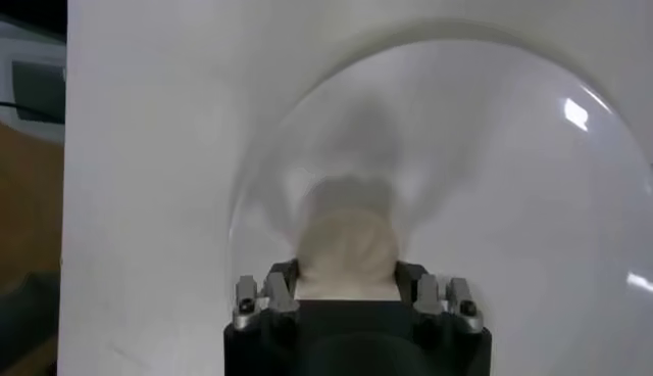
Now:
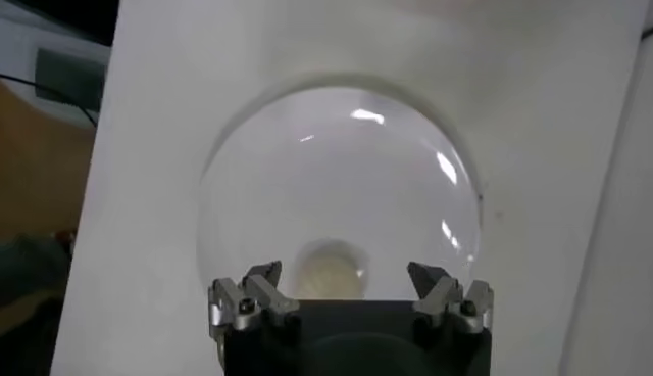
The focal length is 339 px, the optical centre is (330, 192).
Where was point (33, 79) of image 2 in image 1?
[12, 99]
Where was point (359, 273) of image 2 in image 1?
hidden
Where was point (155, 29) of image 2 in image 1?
out of view
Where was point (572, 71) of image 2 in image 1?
out of view
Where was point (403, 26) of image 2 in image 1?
out of view
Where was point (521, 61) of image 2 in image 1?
out of view
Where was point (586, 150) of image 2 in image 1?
out of view
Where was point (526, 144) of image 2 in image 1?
out of view
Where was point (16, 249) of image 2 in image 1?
[26, 291]
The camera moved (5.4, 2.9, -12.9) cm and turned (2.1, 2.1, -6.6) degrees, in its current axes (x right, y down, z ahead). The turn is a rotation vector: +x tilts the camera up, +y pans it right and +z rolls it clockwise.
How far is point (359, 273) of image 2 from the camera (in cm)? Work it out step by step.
Match in image 1: hidden, so can't triangulate
Estimated depth: about 39.4 cm
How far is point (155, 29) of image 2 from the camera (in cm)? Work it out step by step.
Match in image 1: out of view, so can't triangulate
Estimated depth: about 36.9 cm
